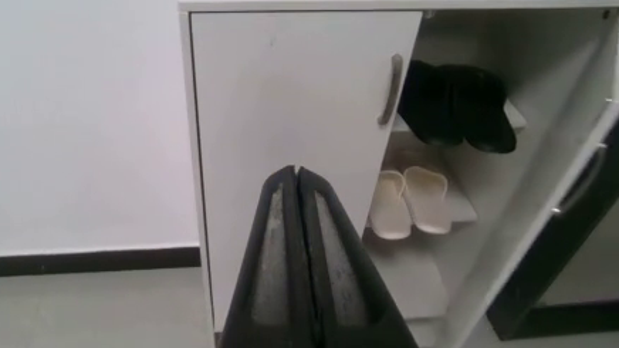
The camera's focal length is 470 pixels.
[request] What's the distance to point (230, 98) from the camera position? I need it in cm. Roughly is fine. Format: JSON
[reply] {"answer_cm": 49}
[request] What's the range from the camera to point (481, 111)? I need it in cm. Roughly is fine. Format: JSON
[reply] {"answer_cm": 67}
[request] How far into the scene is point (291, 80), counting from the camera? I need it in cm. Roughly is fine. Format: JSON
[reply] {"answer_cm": 49}
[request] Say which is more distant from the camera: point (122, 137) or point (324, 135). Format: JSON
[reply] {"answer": "point (122, 137)"}
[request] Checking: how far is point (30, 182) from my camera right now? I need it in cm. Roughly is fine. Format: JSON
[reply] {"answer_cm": 83}
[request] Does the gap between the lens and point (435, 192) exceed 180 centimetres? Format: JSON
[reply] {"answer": false}
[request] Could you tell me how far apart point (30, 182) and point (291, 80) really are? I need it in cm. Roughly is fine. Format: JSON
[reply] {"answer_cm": 62}
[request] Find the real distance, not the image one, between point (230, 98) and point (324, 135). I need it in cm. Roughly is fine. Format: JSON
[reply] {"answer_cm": 12}
